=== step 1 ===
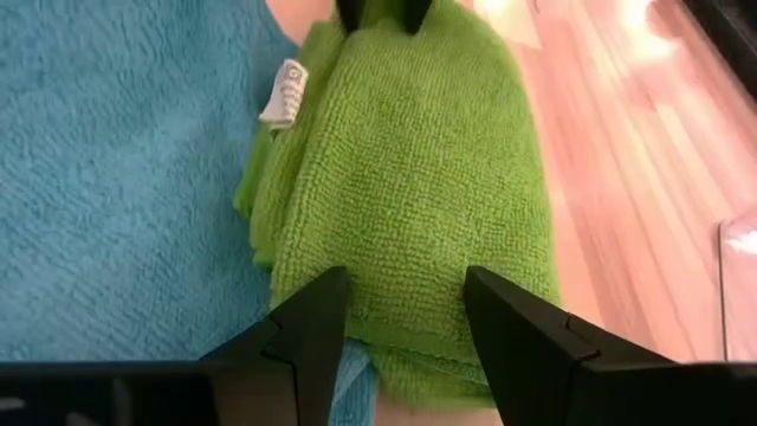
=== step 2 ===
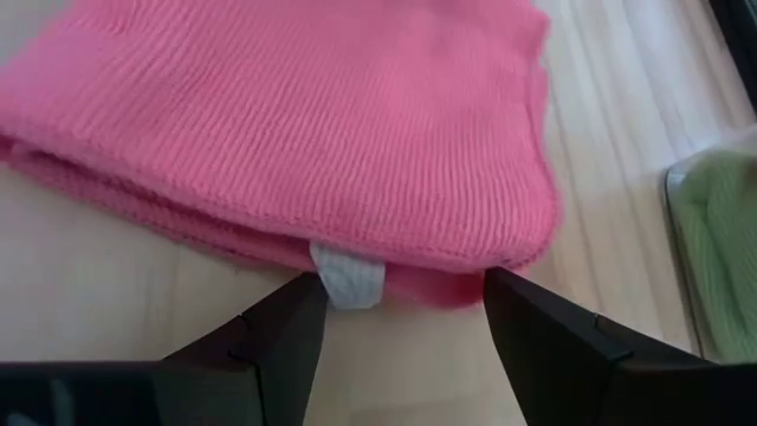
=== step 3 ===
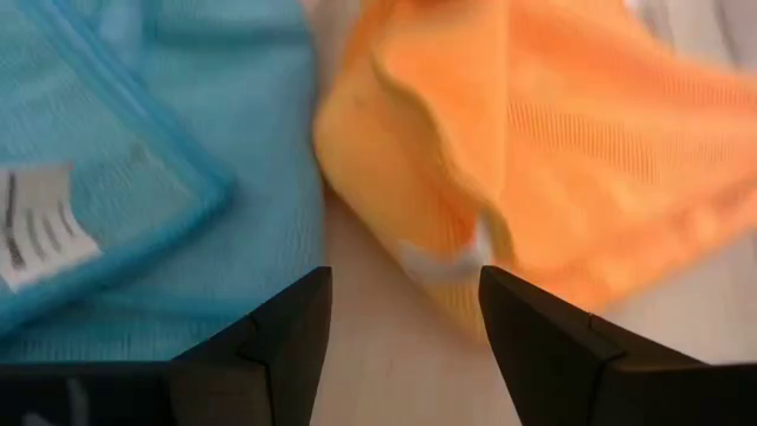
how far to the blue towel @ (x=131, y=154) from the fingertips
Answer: 10.0 cm.
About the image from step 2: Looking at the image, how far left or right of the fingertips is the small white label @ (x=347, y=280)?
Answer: 1.8 cm to the left.
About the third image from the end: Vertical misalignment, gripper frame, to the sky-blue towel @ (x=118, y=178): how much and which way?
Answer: 2.8 cm up.
